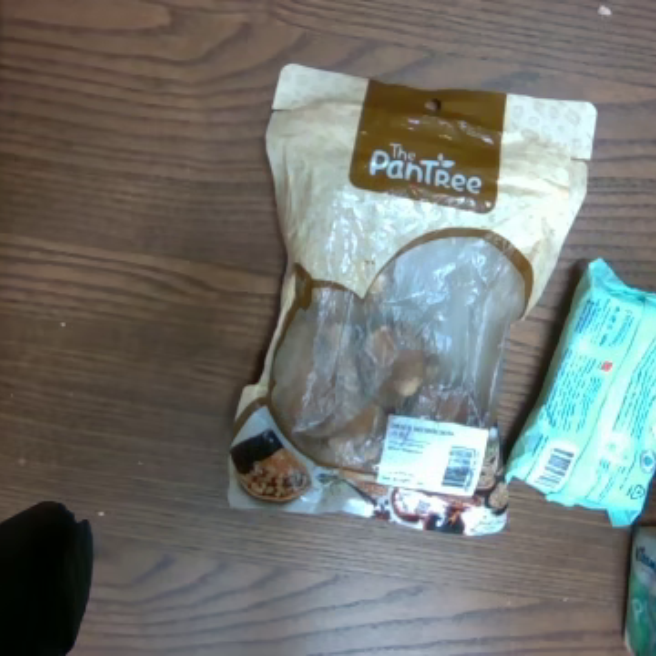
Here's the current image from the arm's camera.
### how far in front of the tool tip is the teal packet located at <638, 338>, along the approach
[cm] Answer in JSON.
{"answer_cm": 19.0}

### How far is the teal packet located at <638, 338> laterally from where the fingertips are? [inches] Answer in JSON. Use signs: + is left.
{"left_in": -5.3}

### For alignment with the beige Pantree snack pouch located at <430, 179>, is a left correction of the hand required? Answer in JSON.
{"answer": false}

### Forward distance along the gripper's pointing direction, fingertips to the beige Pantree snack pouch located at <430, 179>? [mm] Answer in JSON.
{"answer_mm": 212}

